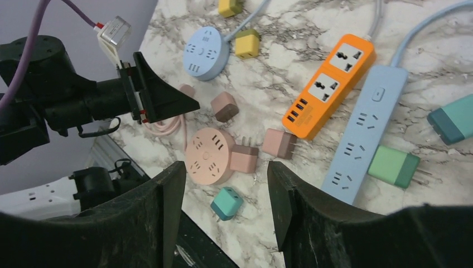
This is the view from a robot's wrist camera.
**Which side of the orange power strip located at [348, 61] do I nudge, left or right, so it ends up closer to the middle of the image?**
Right.

**Someone sees this photo reflected in a mirror. Which half, right or left, should they look at to find the orange power strip located at [348, 61]?**
Left.

**After mirroring the image horizontally, which of the two has the larger x coordinate, the round blue socket or the blue power strip located at [386, 79]?**
The round blue socket.

**Compared with the round blue socket, is the yellow plug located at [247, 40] the object that calls for a wider grip from the robot hand?**
No.

**To stretch a string straight from the camera to one object, which needs the longer string, the orange power strip located at [348, 61] or the round blue socket?**
The round blue socket.

**If the yellow plug's image x-coordinate (increasing rightward) were mistakenly reported using the blue power strip located at [386, 79]'s, would the value be too small or too large?**
Too large.

